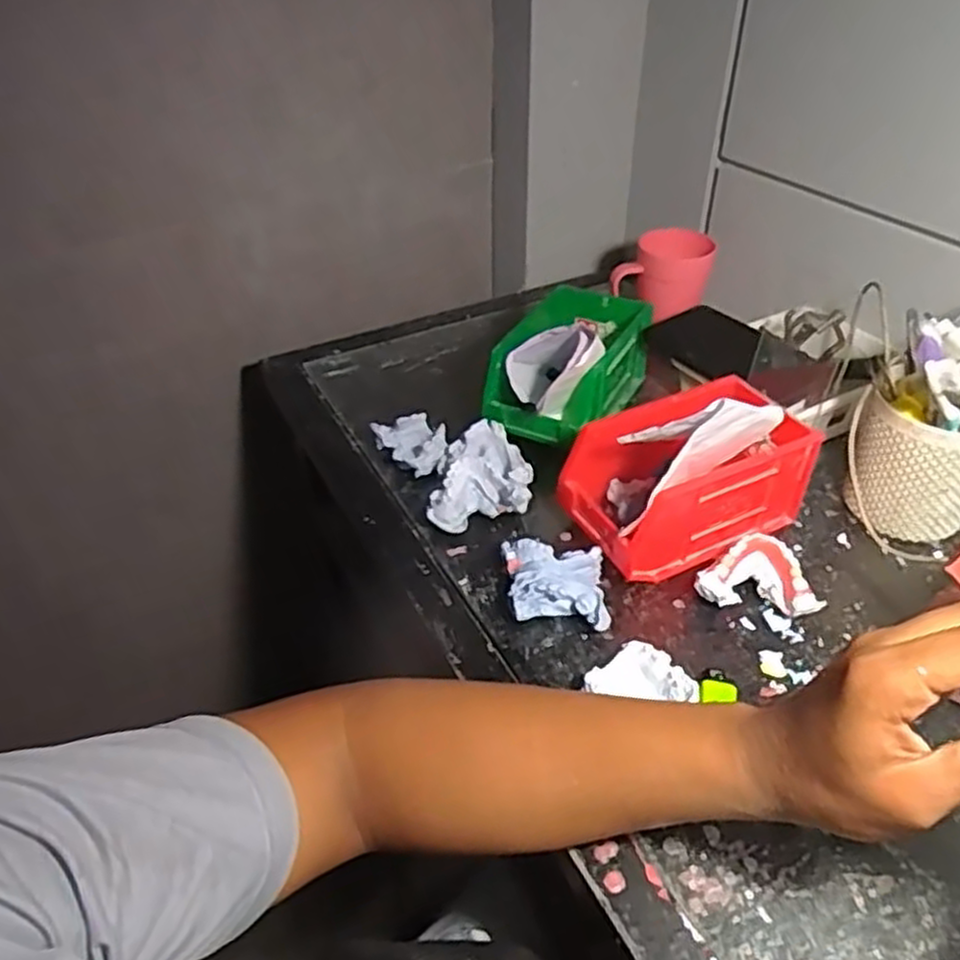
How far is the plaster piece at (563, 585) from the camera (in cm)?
55.1
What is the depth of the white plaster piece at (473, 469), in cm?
64.0
